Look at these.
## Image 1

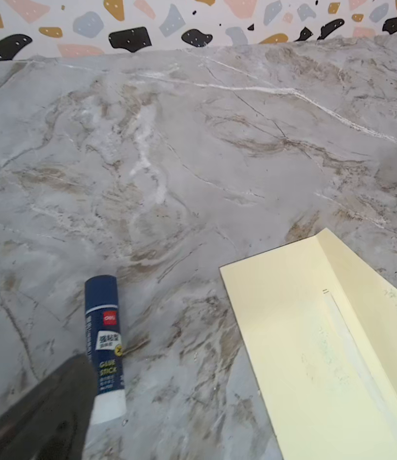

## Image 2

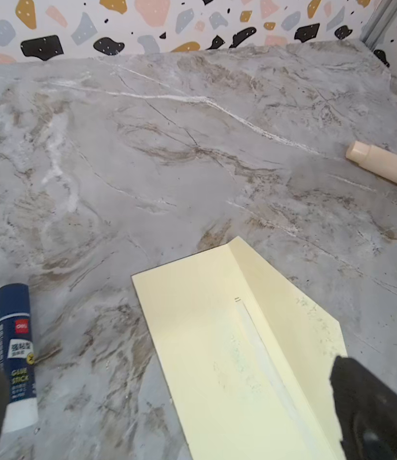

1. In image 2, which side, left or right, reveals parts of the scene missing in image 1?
right
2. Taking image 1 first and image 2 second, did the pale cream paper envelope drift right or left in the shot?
left
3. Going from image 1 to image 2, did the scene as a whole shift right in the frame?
no
